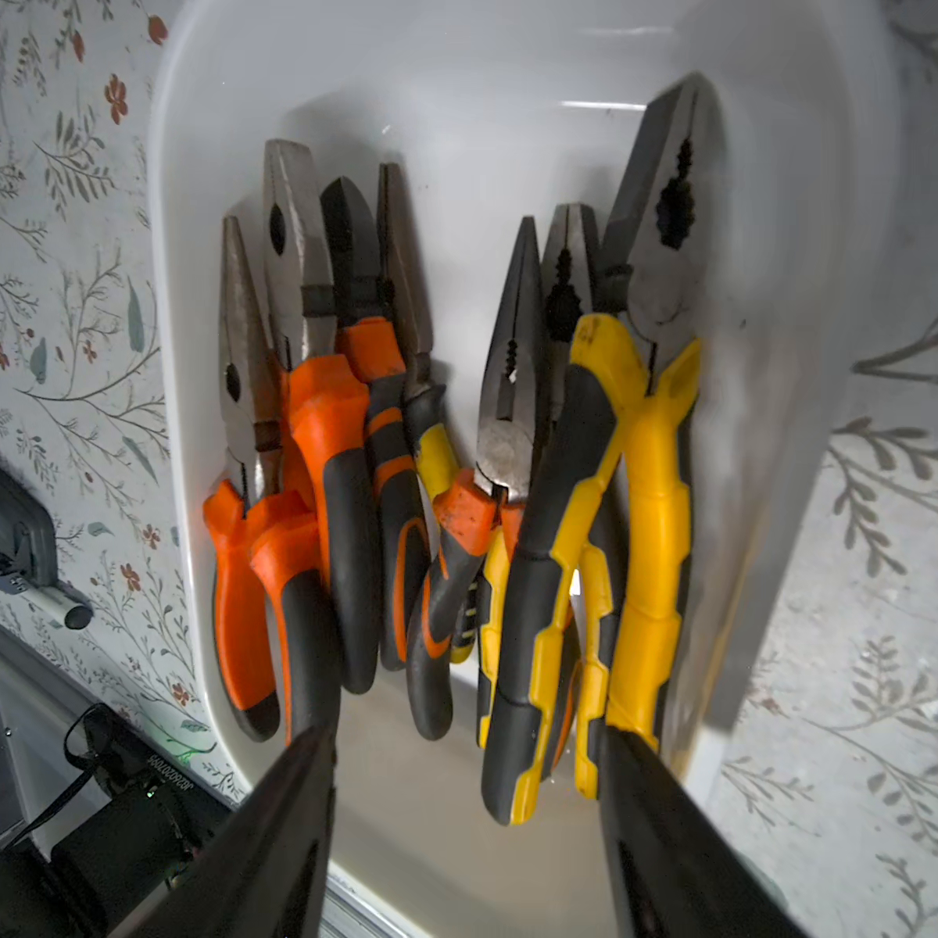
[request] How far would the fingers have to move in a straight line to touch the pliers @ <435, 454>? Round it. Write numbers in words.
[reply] Ten centimetres.
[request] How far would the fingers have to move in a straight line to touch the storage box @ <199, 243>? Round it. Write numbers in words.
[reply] Fourteen centimetres.
